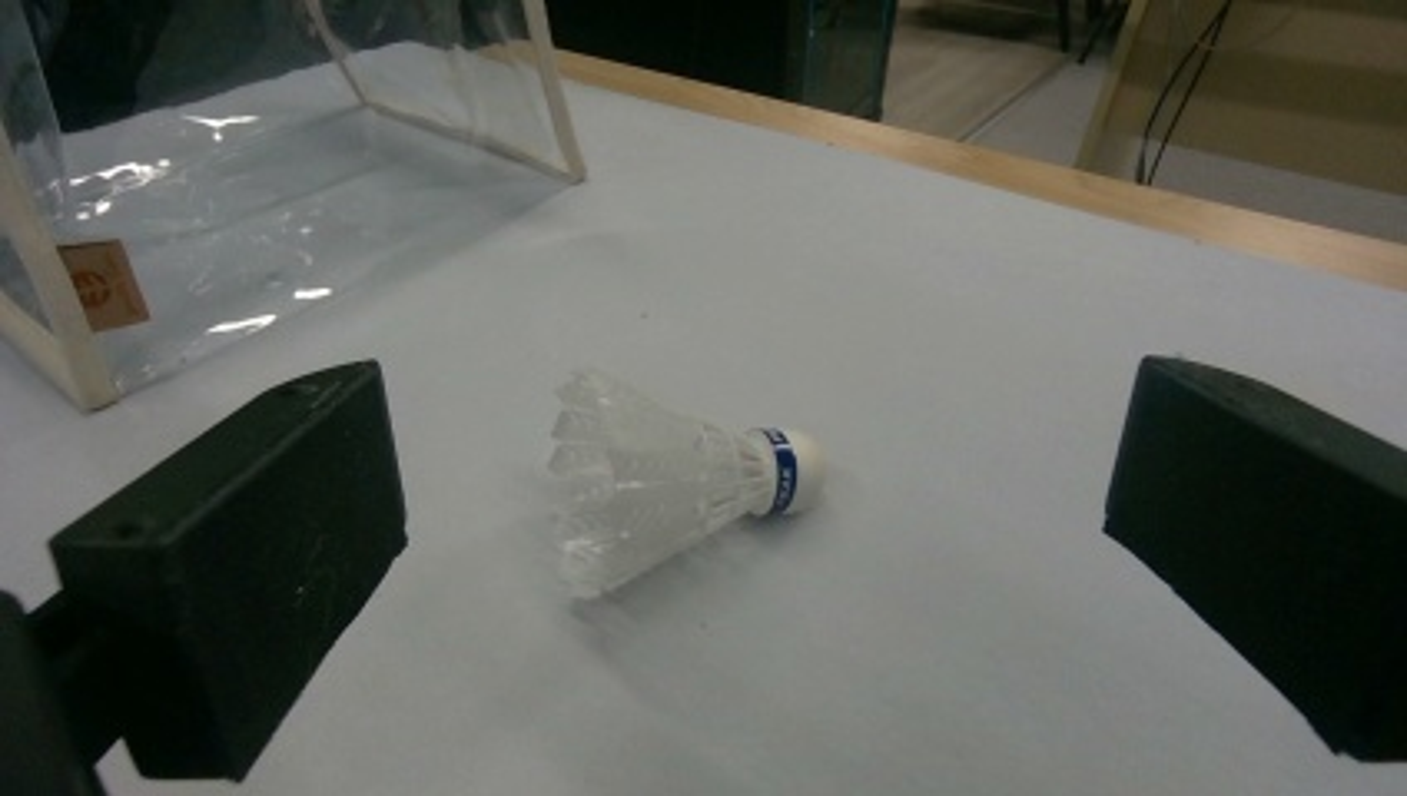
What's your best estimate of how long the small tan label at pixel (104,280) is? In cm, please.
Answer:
3.1 cm
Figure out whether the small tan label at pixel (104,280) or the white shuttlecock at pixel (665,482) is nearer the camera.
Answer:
The white shuttlecock
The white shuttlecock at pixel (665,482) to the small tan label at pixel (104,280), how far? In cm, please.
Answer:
21.9 cm
